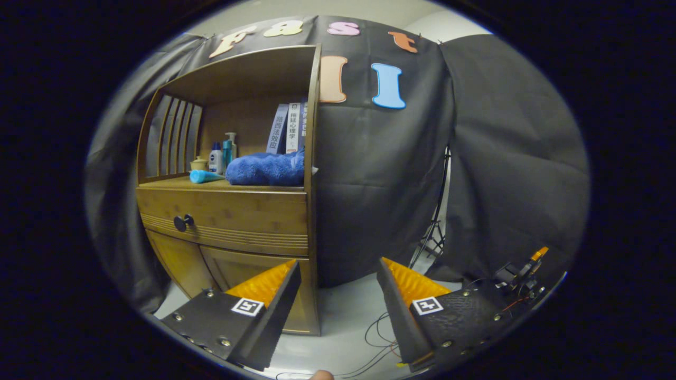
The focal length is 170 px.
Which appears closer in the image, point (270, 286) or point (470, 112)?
point (270, 286)

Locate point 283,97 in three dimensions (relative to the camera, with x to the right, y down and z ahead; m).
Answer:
(-0.242, -0.470, 0.570)

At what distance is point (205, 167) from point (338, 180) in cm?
57.3

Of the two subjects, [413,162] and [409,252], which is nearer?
[413,162]

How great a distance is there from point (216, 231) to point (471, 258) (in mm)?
1205

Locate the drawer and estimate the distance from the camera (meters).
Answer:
[225, 218], 0.282 meters

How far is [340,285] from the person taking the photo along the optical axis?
35.97 inches

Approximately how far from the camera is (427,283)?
9.2 cm

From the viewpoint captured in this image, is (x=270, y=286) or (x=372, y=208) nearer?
(x=270, y=286)

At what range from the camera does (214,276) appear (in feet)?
1.04

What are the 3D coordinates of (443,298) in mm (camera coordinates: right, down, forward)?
(53, 62, 64)

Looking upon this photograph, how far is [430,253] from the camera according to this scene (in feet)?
3.77

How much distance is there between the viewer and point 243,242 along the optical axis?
0.986ft

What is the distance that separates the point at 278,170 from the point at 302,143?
22.0cm

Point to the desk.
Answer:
(169,183)

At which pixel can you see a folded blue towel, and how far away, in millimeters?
(267, 168), 285 millimeters

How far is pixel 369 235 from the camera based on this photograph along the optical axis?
83.7cm

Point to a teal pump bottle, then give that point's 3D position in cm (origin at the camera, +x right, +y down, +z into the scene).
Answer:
(227, 151), at (-43.4, -19.9, 53.0)

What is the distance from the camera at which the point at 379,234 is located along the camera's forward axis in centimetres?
84.8

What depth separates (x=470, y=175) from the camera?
73.6 cm

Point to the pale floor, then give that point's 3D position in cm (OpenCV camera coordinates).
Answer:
(344, 301), at (0.7, 65.0, 77.5)

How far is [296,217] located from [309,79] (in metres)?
0.52

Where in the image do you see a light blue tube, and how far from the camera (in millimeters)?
(203, 177), 299 millimeters
